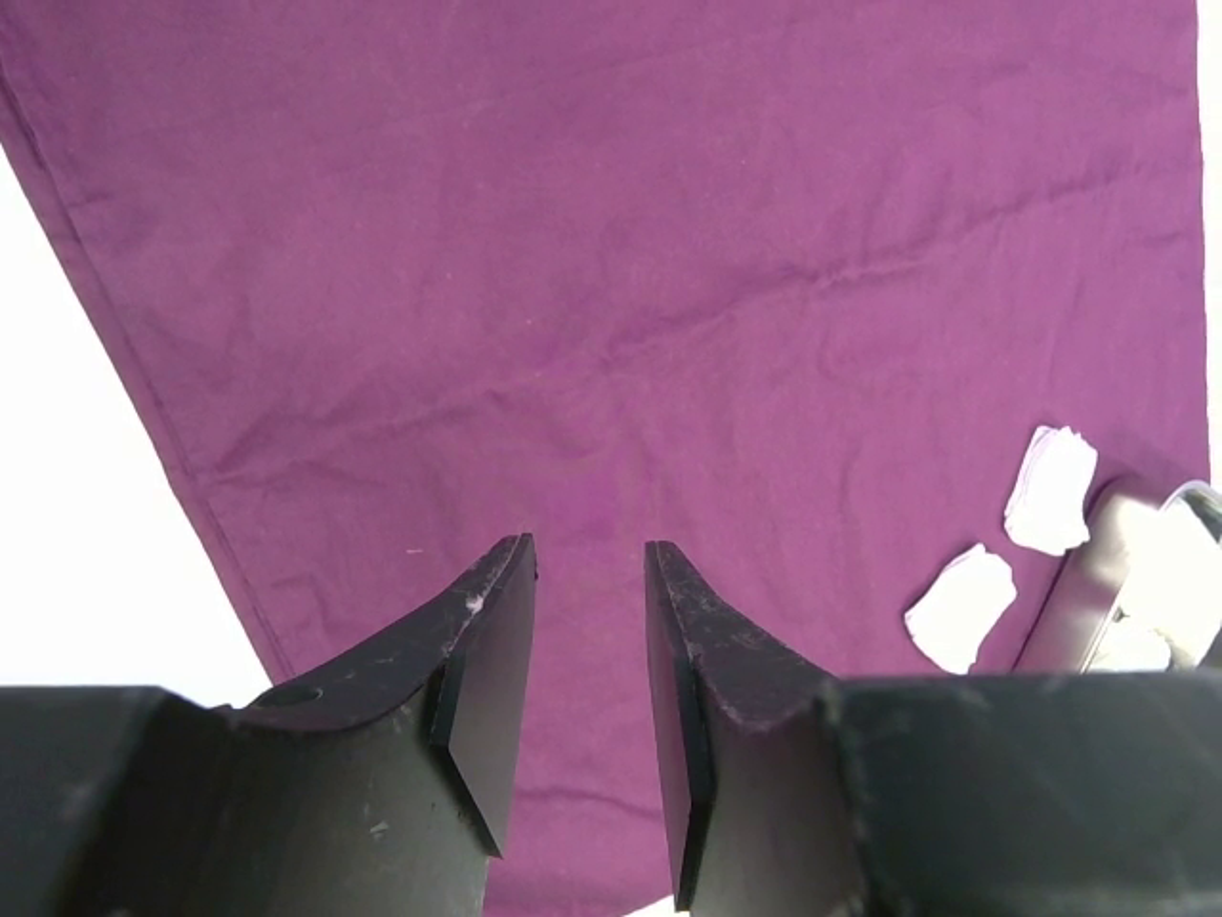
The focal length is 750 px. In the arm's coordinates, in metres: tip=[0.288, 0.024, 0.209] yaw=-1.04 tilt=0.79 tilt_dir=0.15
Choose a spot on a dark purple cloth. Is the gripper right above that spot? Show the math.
Dark purple cloth: at (732, 277)
Going straight down, the gripper lands at: (447, 437)
Offset right in the image ≈ 0.139 m
Offset up in the image ≈ 0.071 m
Image right, in the arm's axes = (cos(yaw), sin(yaw)) = (cos(-1.04), sin(-1.04)) = (0.506, -0.862)
Image up, in the arm's axes = (-sin(yaw), cos(yaw)) = (0.862, 0.506)
Move = offset right × image right + offset up × image up = 0.139 × (0.506, -0.862) + 0.071 × (0.862, 0.506) = (0.132, -0.084) m
Target = tip + move = (0.288, 0.024) + (0.132, -0.084) = (0.420, -0.060) m
Distance to move = √(0.132² + (-0.084)²) = 0.156 m
Lined up (within 0.02 m)? 0.156 ≥ 0.02, so no
